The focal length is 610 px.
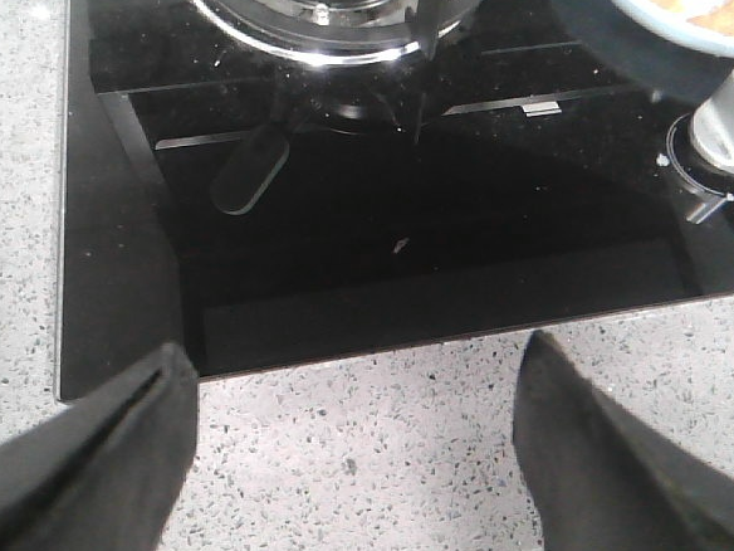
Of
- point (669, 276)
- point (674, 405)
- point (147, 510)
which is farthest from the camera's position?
point (669, 276)

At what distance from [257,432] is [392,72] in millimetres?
193

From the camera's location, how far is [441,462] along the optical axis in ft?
0.806

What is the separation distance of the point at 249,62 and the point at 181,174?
0.244 feet

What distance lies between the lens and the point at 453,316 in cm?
26.7

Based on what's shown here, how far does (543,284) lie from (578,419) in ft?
0.617

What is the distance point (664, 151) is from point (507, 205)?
0.291 ft

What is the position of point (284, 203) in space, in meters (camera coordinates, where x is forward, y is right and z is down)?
(0.286, -0.038, -0.034)

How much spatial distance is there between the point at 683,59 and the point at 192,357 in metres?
0.298

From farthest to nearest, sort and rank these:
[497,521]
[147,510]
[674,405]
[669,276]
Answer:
[669,276]
[674,405]
[497,521]
[147,510]

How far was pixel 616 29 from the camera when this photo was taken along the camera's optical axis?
0.342 metres

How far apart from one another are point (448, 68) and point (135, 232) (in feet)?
0.586

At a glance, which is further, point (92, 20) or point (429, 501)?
point (92, 20)

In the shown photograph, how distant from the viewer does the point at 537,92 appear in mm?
321

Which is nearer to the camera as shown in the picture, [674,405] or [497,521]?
[497,521]

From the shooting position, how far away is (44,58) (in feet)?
1.046

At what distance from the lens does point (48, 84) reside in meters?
0.312

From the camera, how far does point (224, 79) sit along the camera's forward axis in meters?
0.314

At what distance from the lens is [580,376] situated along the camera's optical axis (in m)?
0.098

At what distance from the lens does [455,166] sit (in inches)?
11.76

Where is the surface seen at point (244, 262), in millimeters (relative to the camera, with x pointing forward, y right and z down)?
(273, -54, -6)

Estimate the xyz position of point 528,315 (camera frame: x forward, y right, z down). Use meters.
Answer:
(0.269, 0.070, 0.017)

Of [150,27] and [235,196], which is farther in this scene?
[150,27]
